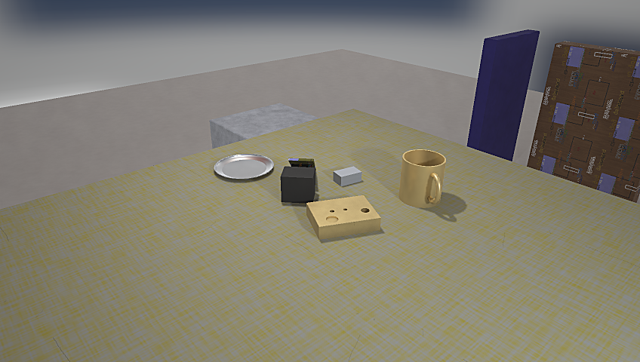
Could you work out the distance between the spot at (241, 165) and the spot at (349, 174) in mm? 266
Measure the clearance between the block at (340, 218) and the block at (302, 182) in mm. 39
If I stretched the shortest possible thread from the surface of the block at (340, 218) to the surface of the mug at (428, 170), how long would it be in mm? 85
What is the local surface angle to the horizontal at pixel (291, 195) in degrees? 90
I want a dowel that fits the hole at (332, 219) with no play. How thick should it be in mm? 23
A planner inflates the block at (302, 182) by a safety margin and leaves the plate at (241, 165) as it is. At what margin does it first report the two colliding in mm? 78
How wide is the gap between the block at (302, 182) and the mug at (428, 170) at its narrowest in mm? 176
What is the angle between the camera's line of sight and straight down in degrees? 63
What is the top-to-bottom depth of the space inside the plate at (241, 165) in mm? 8
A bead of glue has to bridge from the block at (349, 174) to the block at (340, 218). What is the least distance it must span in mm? 96
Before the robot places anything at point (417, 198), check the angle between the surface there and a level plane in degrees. 90
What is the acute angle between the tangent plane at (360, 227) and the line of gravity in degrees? 0
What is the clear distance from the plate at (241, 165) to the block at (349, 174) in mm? 145
